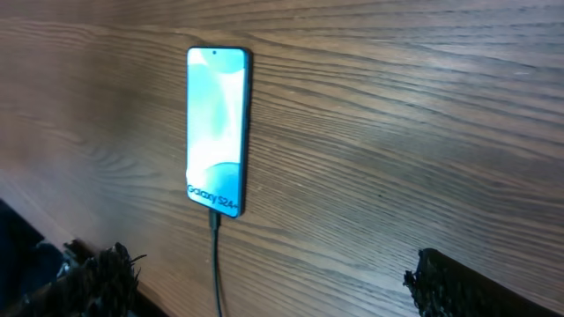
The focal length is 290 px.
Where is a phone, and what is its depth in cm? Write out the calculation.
Location: (216, 132)
Edge pixels: (218, 210), (219, 46)
Size in pixels = sqrt((219 - 218)^2 + (210 - 46)^2) = 164 px
Actual size ≈ 15.4 cm
Depth = focal length * actual size / size in pixels = 290 * 15.4 / 164 = 27.2 cm
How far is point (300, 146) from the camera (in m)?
0.233
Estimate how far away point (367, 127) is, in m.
0.203
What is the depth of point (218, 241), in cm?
30.7
